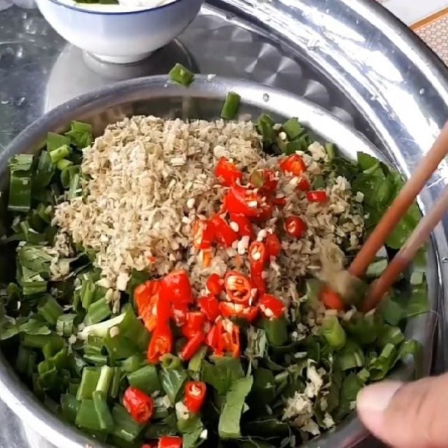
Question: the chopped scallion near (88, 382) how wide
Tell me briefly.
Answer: 8 mm

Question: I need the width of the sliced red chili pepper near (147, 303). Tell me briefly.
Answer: Around 11 mm across.

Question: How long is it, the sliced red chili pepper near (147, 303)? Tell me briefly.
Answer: Roughly 25 mm at its longest.

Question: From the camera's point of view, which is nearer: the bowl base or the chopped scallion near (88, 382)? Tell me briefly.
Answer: The chopped scallion is closest.

